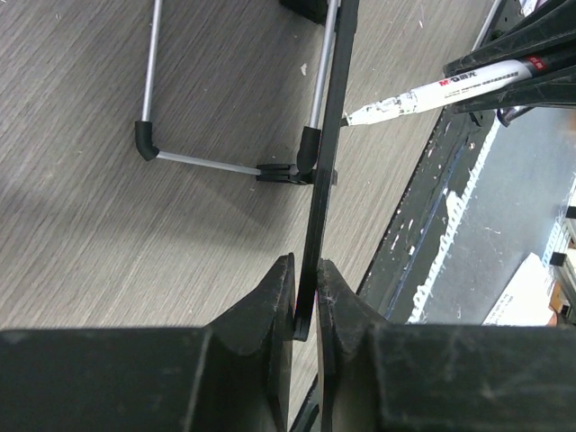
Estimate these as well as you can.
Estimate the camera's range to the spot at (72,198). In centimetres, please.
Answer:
24.8 cm.
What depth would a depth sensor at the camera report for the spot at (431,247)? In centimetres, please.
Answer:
Close to 49.6 cm.
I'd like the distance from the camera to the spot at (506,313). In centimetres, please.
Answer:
The depth is 66.0 cm.
